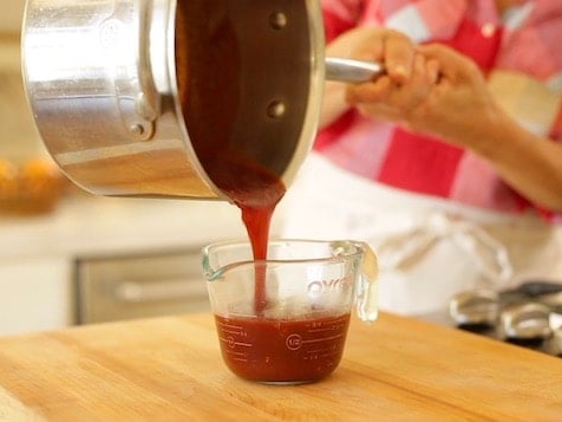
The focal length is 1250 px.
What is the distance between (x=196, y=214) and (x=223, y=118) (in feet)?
3.85

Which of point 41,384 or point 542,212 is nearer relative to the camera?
point 41,384

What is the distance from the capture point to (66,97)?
89 centimetres

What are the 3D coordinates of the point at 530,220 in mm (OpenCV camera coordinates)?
(306, 12, 1523)

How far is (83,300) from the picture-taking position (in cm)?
191

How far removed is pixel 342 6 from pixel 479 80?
12.8 inches

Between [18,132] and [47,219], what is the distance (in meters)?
0.29

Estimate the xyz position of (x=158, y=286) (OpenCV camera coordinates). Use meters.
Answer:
(-0.19, 0.12, 1.98)

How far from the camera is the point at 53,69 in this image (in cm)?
89

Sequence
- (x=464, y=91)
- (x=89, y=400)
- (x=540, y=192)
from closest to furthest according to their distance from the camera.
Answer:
(x=89, y=400), (x=464, y=91), (x=540, y=192)

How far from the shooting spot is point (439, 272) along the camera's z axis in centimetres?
149

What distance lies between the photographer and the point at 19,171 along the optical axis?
217cm

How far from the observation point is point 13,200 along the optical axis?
6.79 feet

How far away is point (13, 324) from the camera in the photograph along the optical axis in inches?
73.8

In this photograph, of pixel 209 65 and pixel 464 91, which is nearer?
pixel 209 65

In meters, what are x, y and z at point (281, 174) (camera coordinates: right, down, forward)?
(0.00, -0.03, 1.01)

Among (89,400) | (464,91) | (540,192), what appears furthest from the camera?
(540,192)

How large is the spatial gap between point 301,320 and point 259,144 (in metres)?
0.16

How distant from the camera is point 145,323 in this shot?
1.17 m

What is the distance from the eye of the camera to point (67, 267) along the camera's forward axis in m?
1.91

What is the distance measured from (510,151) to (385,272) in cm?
25

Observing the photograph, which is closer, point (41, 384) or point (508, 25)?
point (41, 384)

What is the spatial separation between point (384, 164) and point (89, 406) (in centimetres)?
66
